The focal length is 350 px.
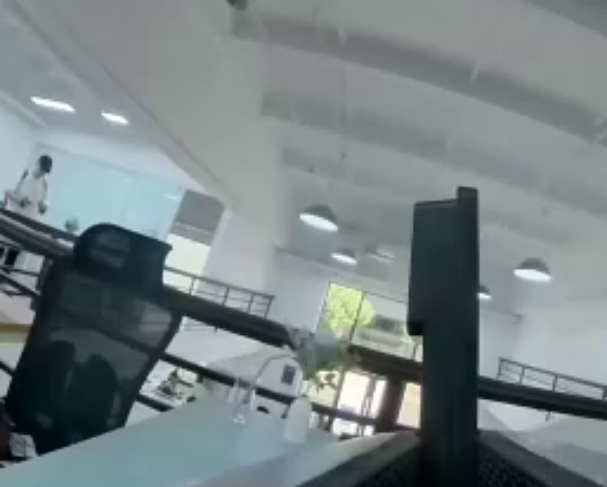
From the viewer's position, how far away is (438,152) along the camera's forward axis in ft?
15.390

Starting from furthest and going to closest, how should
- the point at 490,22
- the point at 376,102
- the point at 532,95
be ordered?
the point at 376,102, the point at 532,95, the point at 490,22

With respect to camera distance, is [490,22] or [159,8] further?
[159,8]

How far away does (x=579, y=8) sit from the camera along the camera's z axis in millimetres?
1797

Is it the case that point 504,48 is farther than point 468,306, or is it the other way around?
point 504,48

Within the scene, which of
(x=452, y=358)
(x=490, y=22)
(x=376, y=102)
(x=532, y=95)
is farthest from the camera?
(x=376, y=102)

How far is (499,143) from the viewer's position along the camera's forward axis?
401.9 centimetres

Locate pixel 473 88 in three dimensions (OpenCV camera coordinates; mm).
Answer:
(1701, -1706, 3333)

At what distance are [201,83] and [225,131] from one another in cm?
85.2

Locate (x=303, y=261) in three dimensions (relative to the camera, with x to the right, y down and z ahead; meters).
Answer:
(-0.008, 0.360, 7.521)

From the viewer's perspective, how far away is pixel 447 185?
5303 mm

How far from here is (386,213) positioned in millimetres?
6756

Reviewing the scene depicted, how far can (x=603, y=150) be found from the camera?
10.009 ft

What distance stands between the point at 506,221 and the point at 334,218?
301.7 centimetres

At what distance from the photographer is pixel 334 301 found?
722.8cm

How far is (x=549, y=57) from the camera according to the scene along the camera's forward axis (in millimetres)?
2517

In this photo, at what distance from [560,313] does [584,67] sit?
13.867 ft

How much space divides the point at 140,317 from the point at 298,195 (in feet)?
20.362

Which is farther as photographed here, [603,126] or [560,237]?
[560,237]

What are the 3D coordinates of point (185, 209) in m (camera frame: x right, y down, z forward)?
(-1.965, -0.557, 6.256)

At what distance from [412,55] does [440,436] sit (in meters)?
4.121

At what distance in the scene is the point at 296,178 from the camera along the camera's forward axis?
22.689 feet

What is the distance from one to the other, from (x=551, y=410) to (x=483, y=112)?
3.675 meters
